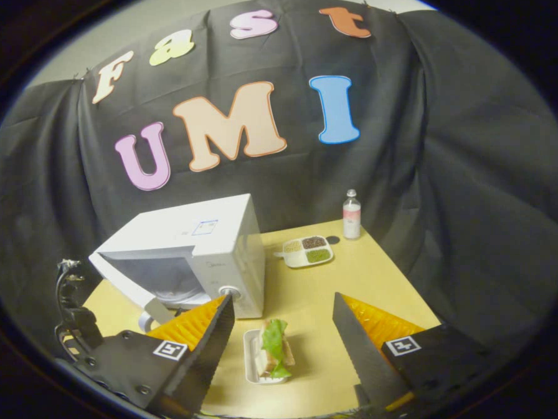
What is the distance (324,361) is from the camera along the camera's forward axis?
277 millimetres

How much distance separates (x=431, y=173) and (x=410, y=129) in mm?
226

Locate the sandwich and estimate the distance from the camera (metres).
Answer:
[273,350], 0.233 metres

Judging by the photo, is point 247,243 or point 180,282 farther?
point 180,282

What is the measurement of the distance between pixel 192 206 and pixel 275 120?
0.432 m

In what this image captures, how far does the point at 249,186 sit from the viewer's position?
74.8 cm

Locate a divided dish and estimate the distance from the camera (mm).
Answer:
(309,252), 656 mm

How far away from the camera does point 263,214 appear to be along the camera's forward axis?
0.804 metres

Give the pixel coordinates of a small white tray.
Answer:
(251, 363)

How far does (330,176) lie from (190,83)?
695 millimetres

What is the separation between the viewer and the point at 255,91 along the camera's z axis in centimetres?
58.5

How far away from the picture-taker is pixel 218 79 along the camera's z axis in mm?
557

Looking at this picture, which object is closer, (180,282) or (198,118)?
(180,282)

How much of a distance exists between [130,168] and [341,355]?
1011mm

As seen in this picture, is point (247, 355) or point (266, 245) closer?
point (247, 355)

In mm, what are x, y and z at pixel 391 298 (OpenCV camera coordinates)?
(277, 245, 386)

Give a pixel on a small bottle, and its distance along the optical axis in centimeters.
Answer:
(351,215), 64.1 centimeters

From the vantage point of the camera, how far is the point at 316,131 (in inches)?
26.00

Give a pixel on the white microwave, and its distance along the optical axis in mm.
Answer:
(206, 247), 338 mm

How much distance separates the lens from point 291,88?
0.583 meters

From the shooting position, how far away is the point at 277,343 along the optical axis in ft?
0.804

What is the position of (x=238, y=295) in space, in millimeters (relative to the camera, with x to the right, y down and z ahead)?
(-83, 199, 370)
